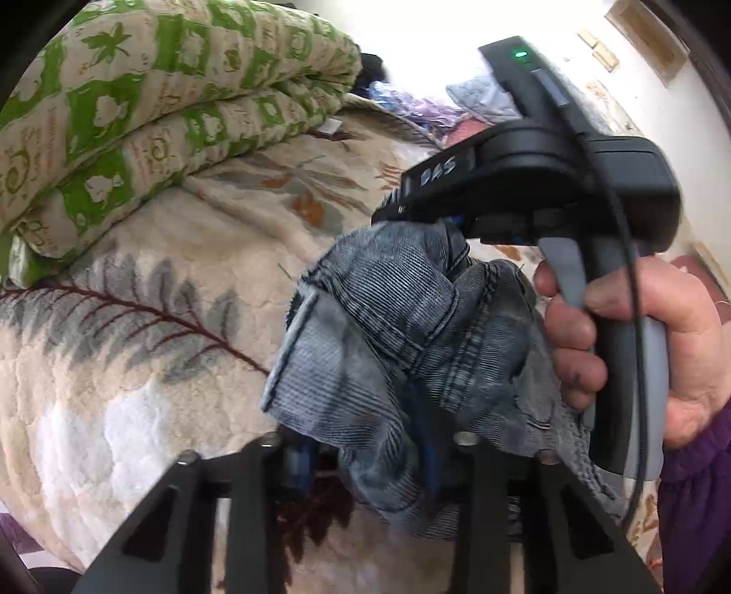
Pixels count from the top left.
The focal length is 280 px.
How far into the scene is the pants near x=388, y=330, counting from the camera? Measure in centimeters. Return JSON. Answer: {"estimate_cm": 11}
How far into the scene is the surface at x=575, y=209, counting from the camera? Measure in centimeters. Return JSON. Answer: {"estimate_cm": 8}
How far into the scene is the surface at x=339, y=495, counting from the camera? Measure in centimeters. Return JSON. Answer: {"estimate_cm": 10}
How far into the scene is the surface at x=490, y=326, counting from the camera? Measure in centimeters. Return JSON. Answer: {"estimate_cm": 13}
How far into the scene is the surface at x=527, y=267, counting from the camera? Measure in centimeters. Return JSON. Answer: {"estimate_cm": 44}
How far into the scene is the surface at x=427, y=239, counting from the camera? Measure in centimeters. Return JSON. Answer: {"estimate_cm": 13}
